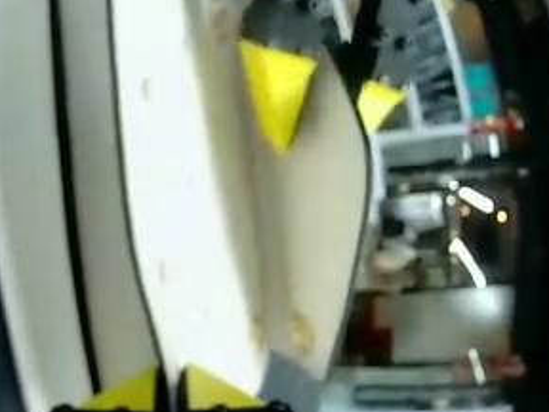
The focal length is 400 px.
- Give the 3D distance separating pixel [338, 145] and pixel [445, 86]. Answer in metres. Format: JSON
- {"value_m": 2.725}
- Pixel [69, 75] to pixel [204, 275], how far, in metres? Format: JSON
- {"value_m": 0.085}
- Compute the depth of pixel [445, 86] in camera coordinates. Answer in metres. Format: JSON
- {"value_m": 2.482}
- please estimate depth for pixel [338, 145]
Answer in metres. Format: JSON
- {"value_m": 0.135}
